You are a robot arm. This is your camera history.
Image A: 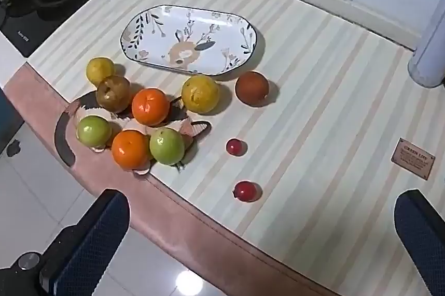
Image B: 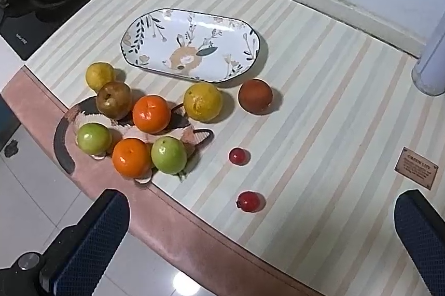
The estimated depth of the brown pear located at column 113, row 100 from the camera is 49.0 centimetres.
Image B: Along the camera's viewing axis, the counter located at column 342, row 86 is 56.7 centimetres out.
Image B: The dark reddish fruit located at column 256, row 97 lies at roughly 50.3 centimetres from the camera.
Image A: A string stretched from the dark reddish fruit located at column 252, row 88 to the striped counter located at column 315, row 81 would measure 12.9 centimetres.
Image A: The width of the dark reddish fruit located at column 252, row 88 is 5.7 centimetres.
